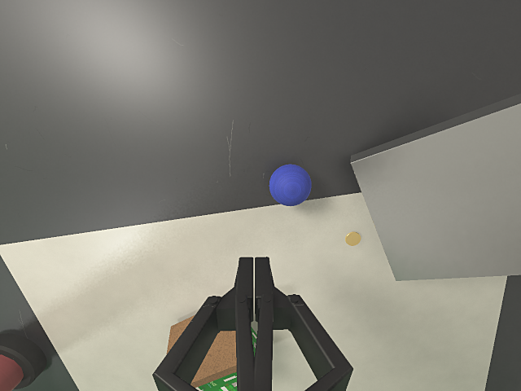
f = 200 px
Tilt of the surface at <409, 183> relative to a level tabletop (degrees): 24
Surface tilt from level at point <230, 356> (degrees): 67
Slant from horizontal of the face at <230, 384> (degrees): 0
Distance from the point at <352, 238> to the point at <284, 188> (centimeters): 11.9
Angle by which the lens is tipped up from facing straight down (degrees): 16
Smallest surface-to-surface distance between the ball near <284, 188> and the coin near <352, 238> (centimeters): 7.9
